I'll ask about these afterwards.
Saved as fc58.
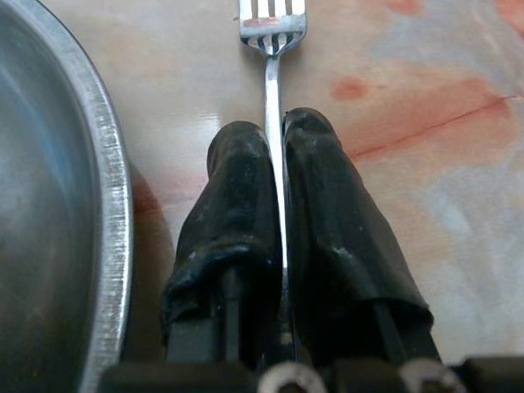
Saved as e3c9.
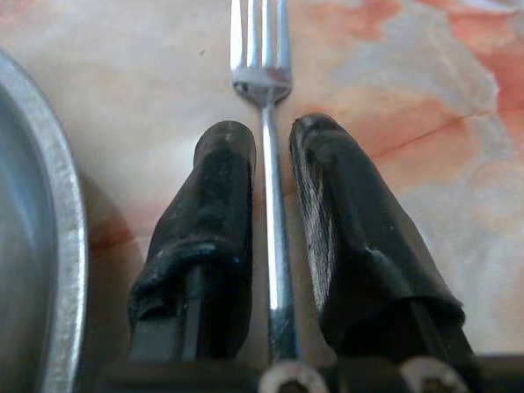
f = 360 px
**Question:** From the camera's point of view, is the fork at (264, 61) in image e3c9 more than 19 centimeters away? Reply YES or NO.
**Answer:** NO

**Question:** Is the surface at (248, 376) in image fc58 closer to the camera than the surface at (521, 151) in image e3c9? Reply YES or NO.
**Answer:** YES

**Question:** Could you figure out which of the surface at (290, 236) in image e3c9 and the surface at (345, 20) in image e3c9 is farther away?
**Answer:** the surface at (345, 20) in image e3c9

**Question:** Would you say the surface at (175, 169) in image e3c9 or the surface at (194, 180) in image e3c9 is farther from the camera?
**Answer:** the surface at (175, 169) in image e3c9

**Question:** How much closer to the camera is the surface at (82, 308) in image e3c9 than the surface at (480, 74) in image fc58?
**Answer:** 5.7 centimeters

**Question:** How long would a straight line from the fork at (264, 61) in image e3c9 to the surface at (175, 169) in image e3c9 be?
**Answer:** 6.1 centimeters

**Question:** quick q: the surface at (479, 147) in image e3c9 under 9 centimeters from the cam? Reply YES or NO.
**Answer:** NO

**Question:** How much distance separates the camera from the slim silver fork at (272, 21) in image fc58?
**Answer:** 11.6 centimeters

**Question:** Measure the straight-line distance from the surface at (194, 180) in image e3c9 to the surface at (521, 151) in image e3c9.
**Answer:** 11.4 centimeters

